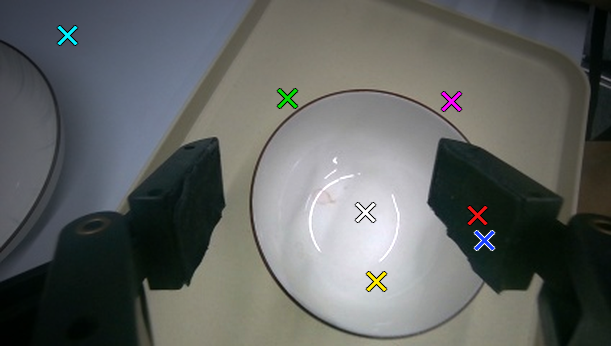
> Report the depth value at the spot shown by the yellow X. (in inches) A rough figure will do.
about 7 in
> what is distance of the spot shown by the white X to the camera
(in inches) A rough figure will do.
about 8 in
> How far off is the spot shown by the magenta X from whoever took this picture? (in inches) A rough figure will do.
about 9 in
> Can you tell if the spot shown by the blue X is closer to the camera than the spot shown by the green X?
yes
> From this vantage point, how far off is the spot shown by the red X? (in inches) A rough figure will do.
about 3 in
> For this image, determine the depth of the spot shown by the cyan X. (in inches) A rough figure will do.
about 9 in
